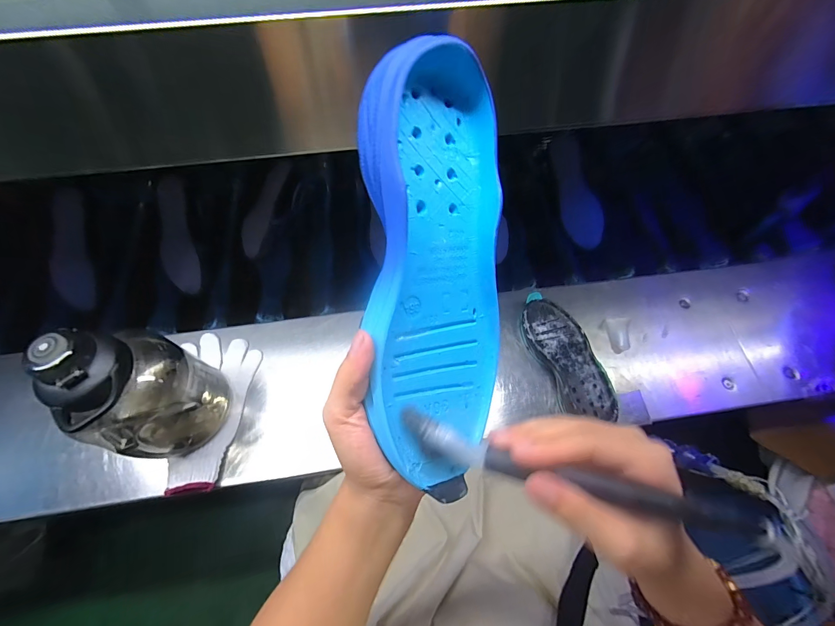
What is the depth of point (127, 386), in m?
0.368
